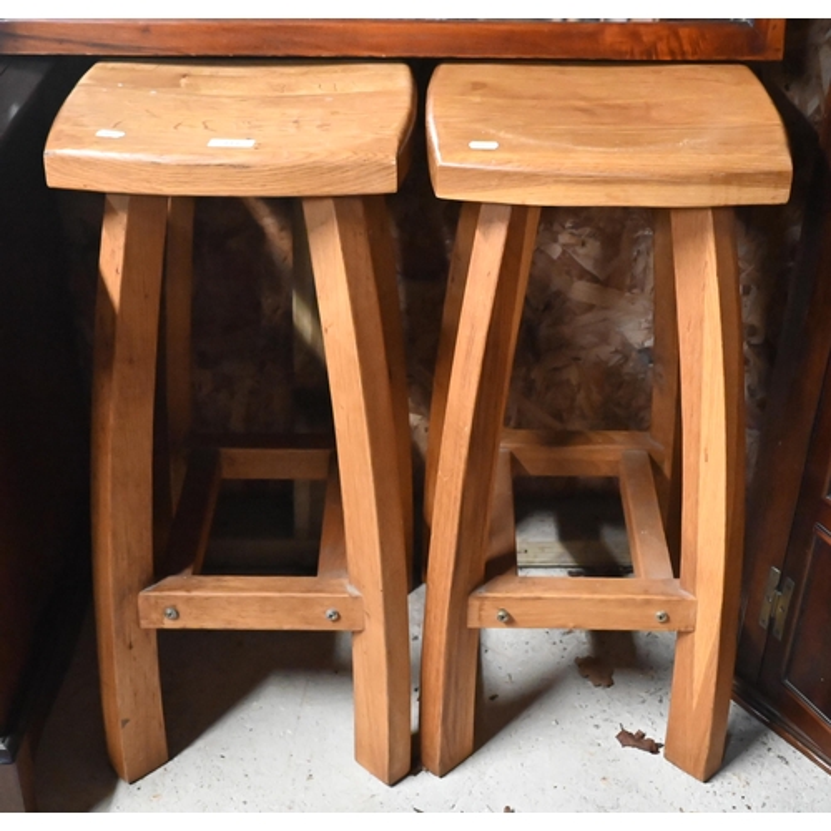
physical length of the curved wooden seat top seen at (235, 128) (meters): 0.40
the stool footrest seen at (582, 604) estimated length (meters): 0.29
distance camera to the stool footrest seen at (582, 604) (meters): 1.96
